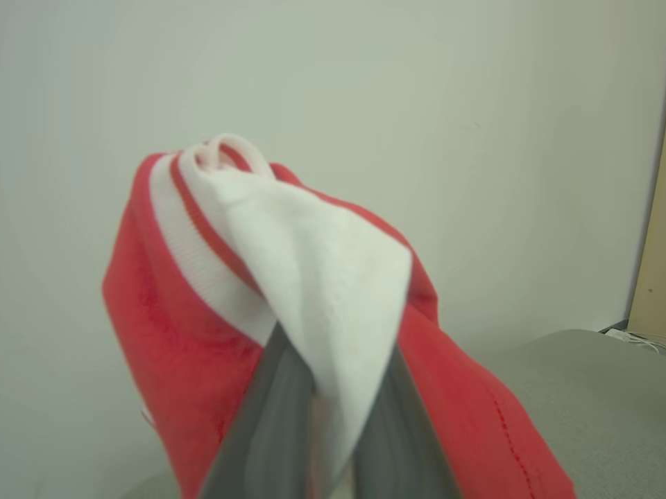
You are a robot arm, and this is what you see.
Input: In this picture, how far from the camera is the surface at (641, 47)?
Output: 896 mm.
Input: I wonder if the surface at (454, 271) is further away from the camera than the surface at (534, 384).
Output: Yes.
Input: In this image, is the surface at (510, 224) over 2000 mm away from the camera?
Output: No.
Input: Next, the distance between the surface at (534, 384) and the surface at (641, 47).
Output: 889 mm.
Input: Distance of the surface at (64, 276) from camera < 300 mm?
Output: No.
